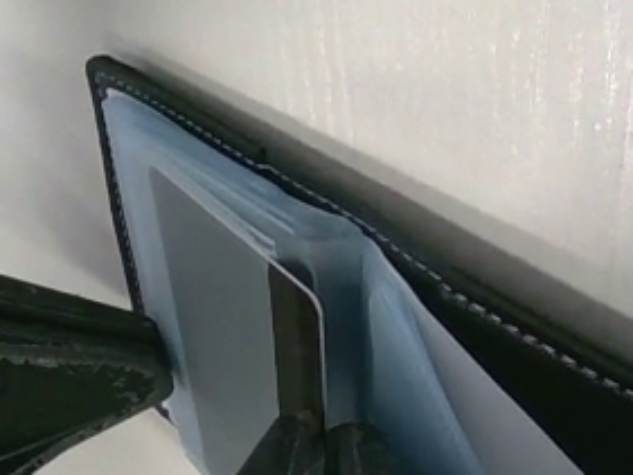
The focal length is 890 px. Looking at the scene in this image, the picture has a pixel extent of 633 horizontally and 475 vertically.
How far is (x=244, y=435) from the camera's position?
17.8 cm

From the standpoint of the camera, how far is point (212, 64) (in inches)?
6.60

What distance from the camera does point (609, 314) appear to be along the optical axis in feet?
0.383

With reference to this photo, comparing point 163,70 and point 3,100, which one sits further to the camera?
point 3,100

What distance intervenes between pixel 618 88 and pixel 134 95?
0.106m

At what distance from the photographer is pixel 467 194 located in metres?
0.130

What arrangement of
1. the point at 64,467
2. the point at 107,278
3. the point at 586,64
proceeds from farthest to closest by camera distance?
the point at 64,467 → the point at 107,278 → the point at 586,64

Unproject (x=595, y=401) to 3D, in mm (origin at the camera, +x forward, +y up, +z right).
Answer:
(107, -20, 35)

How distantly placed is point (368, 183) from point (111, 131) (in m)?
0.063

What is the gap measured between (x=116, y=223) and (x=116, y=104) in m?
0.033

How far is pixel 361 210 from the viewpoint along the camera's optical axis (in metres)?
0.142

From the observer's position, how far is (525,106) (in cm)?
11.7

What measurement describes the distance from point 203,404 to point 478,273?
83mm

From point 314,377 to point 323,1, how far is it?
0.192 feet

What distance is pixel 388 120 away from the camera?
5.40 inches

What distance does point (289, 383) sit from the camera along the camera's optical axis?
5.92 inches

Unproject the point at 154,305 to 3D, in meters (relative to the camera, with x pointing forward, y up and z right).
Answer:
(0.197, -0.015, -0.036)

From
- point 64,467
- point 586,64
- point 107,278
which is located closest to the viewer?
point 586,64

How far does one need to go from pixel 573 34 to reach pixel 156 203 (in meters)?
0.092

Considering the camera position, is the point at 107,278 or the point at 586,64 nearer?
the point at 586,64

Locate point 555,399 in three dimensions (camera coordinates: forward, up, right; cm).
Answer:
(11.2, -2.1, 3.1)

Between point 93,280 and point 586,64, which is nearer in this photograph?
point 586,64

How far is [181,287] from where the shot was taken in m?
0.178
